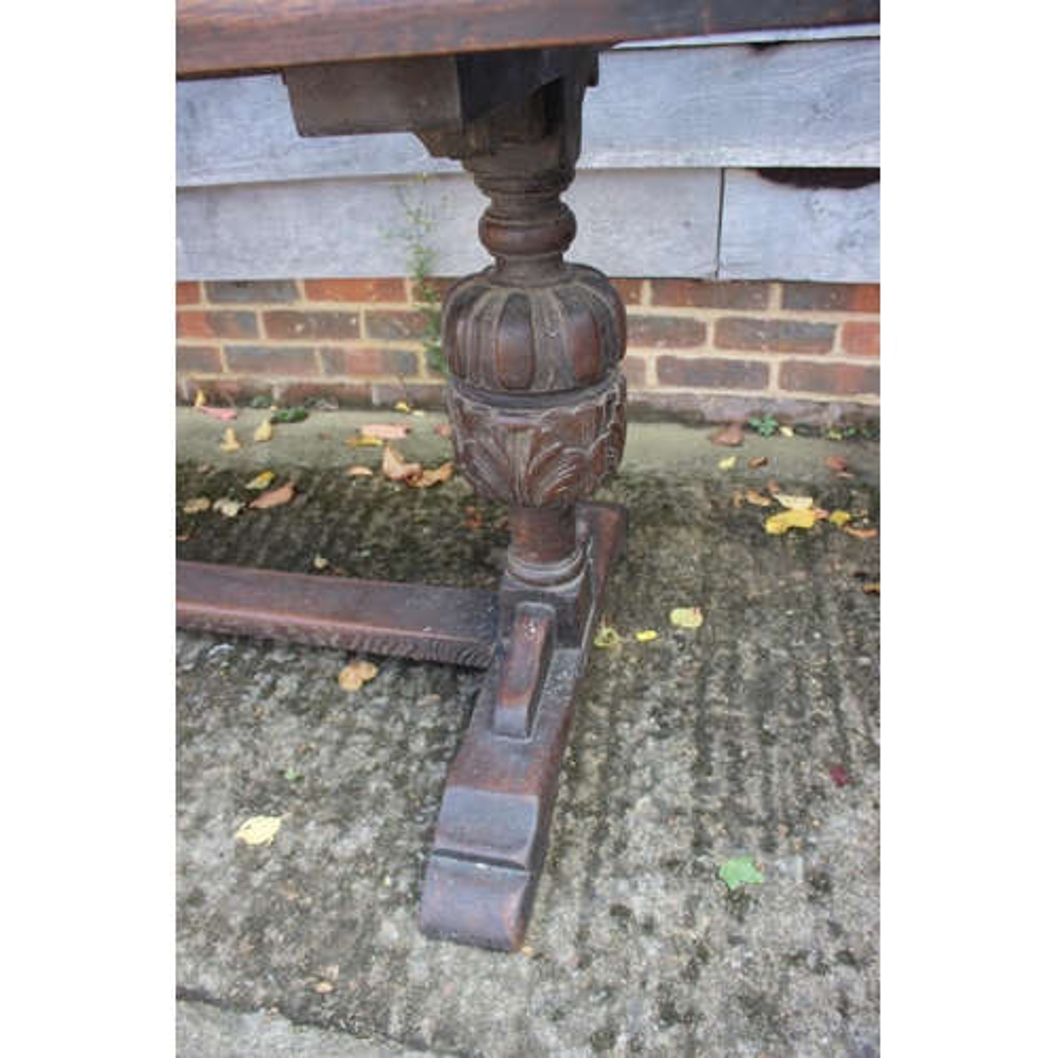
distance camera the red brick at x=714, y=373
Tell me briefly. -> I'd say 2.75 m.
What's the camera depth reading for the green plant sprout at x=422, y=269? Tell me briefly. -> Its depth is about 2.70 m.
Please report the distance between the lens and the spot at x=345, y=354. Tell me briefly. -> Close to 2.87 m.
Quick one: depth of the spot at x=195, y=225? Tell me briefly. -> It's about 2.75 m away.
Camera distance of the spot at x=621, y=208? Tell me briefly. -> It's about 2.60 m away.
